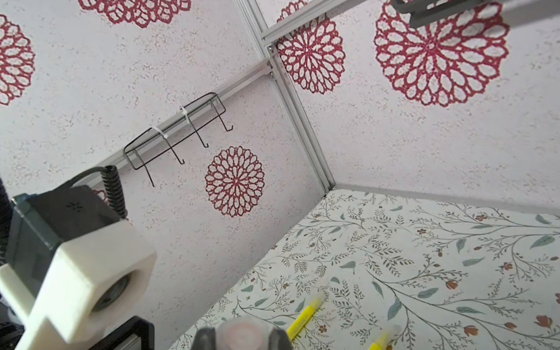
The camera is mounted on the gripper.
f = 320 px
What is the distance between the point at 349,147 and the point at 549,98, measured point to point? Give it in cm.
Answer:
About 39.8 centimeters, straight-line.
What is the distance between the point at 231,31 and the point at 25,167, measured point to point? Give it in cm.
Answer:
About 53.9 centimeters, straight-line.
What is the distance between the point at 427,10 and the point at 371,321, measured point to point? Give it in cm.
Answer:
About 42.0 centimeters, straight-line.
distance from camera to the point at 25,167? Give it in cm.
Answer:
55.3 centimeters, roughly.
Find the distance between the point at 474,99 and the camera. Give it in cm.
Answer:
Its depth is about 56.0 centimeters.
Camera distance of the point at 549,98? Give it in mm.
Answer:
Close to 492 millimeters.
